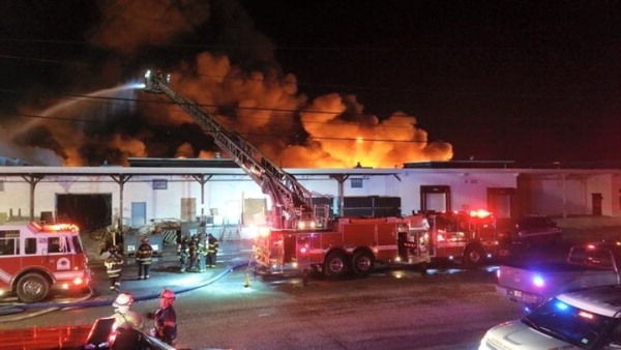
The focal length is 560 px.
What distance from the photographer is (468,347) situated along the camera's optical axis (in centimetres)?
870

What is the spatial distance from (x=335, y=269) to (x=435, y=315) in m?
5.85

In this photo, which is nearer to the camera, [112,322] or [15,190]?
[112,322]

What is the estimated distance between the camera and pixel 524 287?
11.0 meters

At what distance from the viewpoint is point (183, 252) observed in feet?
58.9

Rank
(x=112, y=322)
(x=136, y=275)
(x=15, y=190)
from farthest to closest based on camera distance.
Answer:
(x=15, y=190)
(x=136, y=275)
(x=112, y=322)

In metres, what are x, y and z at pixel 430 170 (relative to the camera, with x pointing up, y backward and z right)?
(0.24, -29.12, 6.23)

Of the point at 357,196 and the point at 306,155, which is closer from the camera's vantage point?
the point at 357,196

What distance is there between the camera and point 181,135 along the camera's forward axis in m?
41.7

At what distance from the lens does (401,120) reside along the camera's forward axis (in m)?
45.0

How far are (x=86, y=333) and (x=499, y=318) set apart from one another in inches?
314

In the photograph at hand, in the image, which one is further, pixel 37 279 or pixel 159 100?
pixel 159 100

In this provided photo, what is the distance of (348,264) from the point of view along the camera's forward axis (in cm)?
1698

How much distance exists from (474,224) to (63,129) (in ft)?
102

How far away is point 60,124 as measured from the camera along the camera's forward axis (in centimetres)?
3956

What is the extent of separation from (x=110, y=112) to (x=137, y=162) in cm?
1351

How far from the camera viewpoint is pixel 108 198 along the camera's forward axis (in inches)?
1001

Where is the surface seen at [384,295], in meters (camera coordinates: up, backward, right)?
(-2.92, -13.52, 1.79)

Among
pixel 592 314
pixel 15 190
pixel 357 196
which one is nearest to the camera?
pixel 592 314

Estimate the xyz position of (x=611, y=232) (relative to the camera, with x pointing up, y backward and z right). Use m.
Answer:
(-3.05, -29.66, 15.96)

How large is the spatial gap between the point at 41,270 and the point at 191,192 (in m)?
13.1

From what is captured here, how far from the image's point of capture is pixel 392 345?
29.3ft

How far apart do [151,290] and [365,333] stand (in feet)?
22.5
